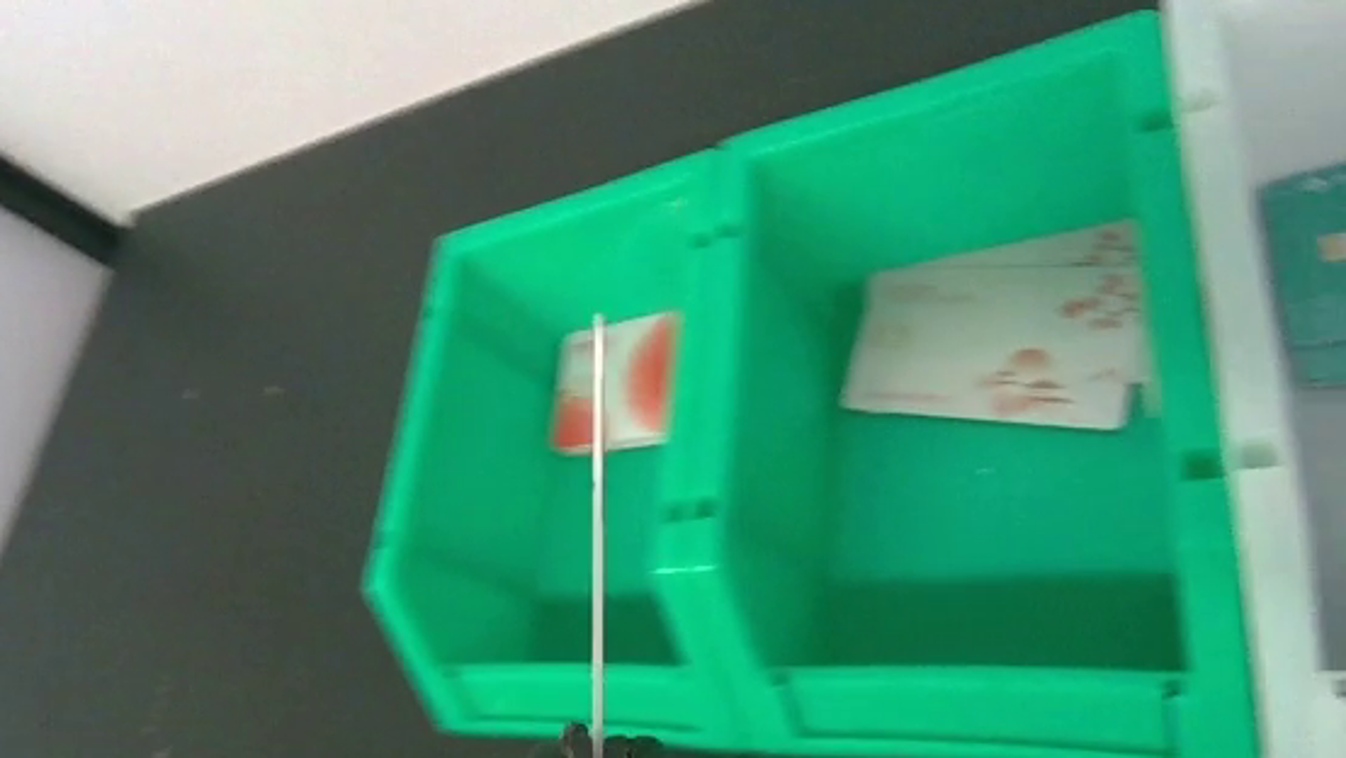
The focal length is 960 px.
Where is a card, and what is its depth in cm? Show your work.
Position in the image: (1028, 346)
Opposite edges: (862, 329), (1133, 350)
Size in pixels = sqrt((1133 - 862)^2 + (350 - 329)^2) = 272 px
Real size ≈ 8.3 cm
Distance = focal length * real size / size in pixels = 960 * 8.3 / 272 = 29.3 cm
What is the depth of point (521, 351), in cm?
38.7
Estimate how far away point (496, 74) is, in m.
0.543
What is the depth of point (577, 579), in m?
0.364
